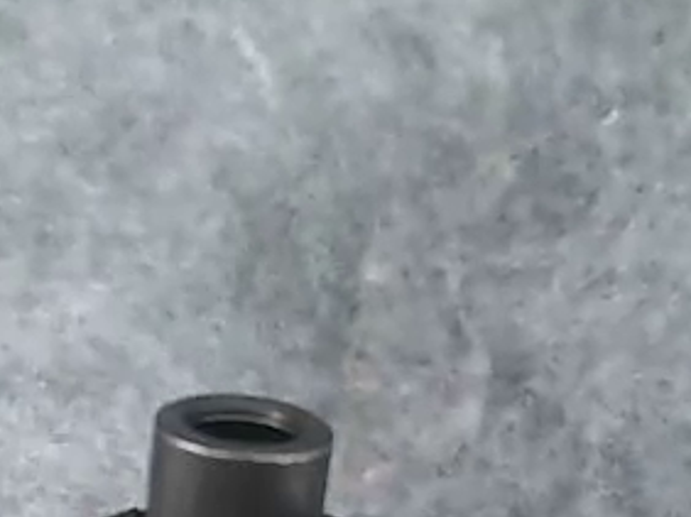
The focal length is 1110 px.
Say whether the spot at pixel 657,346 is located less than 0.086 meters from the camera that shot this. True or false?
False.

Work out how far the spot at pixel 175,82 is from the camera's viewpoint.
~0.155 meters.

